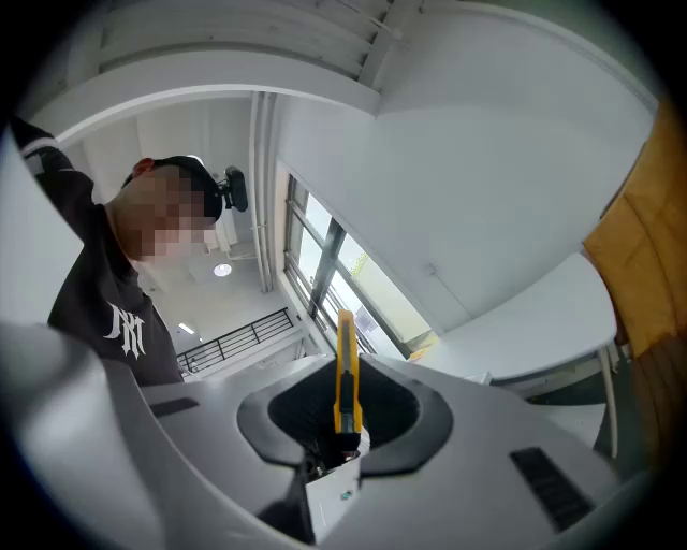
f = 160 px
Prompt: Work out how far the point at x=304, y=280 is from the camera's viewpoint. (in feet)
Response: 12.9

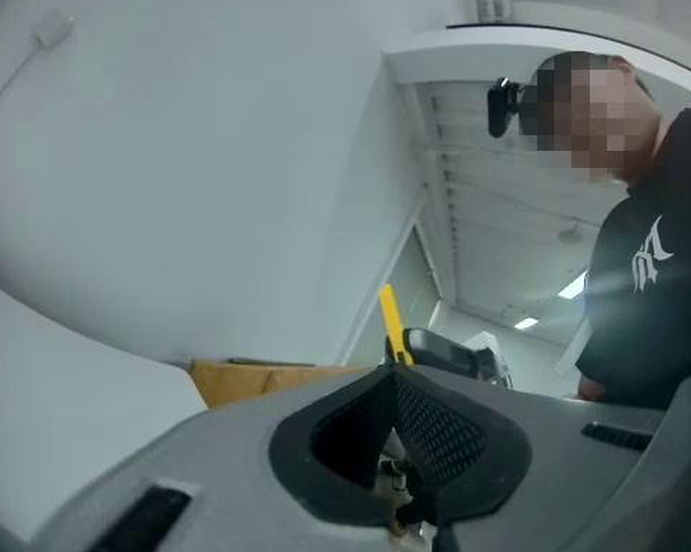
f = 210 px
Prompt: Work out how far the point at x=250, y=265 is from the camera's viewpoint. (in feet)
Response: 2.7

